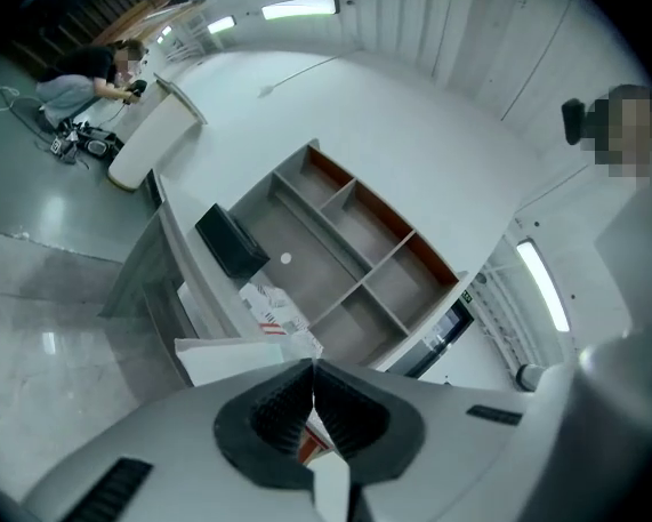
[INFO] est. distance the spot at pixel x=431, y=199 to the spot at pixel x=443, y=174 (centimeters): 20
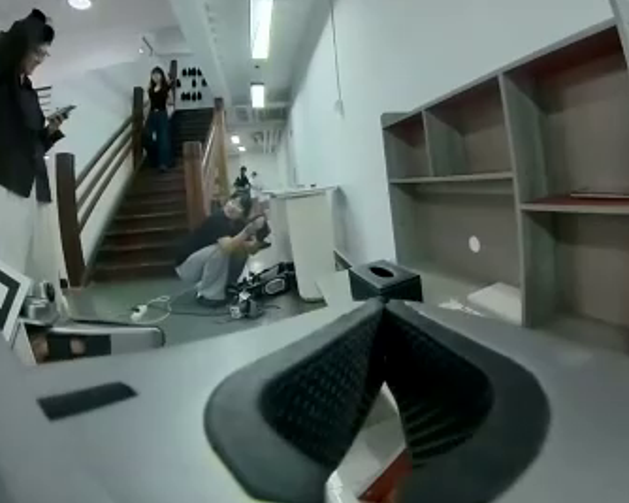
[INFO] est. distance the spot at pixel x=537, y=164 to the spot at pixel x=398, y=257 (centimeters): 71
